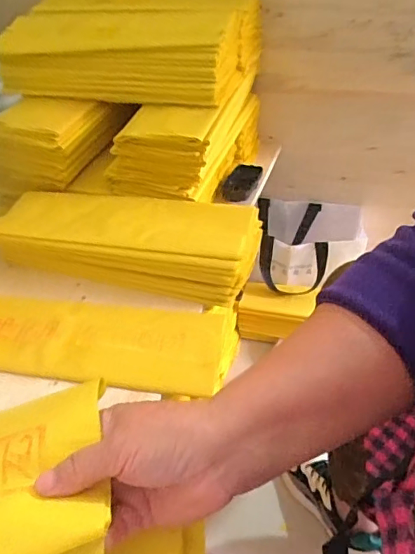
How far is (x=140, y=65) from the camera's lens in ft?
2.35

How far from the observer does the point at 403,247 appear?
0.32m

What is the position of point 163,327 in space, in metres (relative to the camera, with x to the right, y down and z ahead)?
(-0.054, 0.062, 0.592)

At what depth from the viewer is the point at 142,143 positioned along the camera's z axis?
677mm

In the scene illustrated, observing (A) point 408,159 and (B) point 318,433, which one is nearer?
(B) point 318,433

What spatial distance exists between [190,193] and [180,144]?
8.1cm

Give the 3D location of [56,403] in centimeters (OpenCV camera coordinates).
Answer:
(-10.1, 8.4, 31.5)

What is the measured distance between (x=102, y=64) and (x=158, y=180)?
0.19 m

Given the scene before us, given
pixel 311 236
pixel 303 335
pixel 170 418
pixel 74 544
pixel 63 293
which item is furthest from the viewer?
pixel 311 236

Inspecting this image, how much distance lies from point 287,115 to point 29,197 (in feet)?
1.84

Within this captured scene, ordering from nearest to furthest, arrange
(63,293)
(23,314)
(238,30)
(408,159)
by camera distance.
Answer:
(23,314), (63,293), (238,30), (408,159)

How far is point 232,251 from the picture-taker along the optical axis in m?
0.61

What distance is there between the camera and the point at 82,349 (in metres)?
0.56

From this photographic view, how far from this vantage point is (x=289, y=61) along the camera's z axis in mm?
940

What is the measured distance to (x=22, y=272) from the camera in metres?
0.71

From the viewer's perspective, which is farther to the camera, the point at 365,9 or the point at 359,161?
the point at 359,161

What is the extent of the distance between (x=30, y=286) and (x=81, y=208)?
0.14 metres

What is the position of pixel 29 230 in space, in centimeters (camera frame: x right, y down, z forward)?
(-24.5, -6.4, 65.8)

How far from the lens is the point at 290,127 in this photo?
1049 millimetres

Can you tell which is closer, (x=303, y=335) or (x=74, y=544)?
(x=74, y=544)

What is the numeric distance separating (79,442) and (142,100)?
1.976 feet

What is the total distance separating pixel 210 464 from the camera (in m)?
0.26

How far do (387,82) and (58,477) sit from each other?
904mm
